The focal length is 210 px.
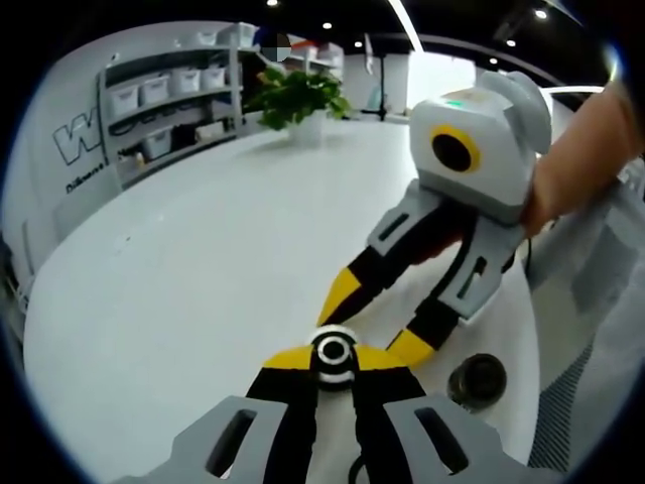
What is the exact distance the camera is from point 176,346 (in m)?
0.13

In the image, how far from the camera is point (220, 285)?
18.8 cm

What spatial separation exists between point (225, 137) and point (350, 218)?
2.31 metres

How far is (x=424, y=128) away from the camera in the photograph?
3.32 inches

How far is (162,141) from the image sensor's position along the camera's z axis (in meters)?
1.40

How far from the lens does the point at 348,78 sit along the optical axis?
3877mm

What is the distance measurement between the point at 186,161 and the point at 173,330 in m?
0.90

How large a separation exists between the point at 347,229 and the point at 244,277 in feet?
0.43

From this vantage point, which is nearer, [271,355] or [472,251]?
[472,251]

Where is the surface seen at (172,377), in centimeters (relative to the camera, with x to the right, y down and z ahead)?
(-12.2, 10.1, 11.0)

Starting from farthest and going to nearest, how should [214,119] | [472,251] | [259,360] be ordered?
[214,119] > [259,360] > [472,251]

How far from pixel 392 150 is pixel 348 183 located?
1.114 feet

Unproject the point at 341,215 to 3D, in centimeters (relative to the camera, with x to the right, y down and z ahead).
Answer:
(1.5, -4.4, 28.6)

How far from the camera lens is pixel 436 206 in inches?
4.89

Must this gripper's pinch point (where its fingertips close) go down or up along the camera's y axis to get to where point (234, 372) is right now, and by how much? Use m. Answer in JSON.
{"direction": "down", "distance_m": 0.030}

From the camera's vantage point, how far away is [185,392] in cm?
10.3

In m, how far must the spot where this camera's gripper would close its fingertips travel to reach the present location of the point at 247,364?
0.07

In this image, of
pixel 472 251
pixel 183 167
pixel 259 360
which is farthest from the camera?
pixel 183 167

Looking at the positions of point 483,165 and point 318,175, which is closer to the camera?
point 483,165

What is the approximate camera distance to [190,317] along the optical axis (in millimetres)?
157

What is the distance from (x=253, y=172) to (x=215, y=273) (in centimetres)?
33.7

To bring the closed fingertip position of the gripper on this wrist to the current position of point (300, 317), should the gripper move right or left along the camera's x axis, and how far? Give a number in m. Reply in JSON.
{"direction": "left", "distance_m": 0.026}

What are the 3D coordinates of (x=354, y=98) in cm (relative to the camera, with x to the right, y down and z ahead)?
(57.8, -351.9, 413.6)

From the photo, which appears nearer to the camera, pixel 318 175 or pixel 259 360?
pixel 259 360

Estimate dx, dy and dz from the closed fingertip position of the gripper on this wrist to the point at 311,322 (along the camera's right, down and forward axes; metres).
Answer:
(-0.017, -0.001, 0.044)

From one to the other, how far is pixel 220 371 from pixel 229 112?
118.73 inches

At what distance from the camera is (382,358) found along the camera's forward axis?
8.9 centimetres
